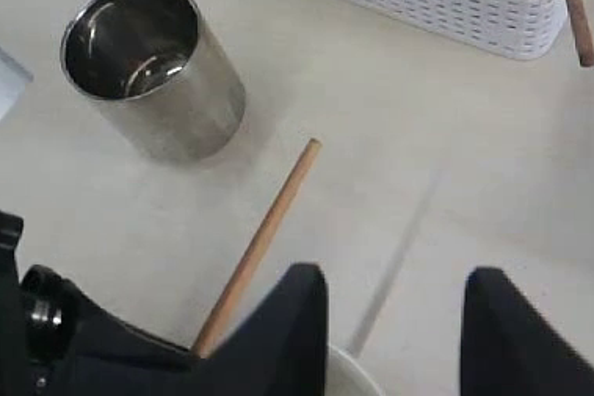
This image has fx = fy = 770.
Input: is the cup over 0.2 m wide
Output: No.
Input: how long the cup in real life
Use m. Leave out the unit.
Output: 0.094
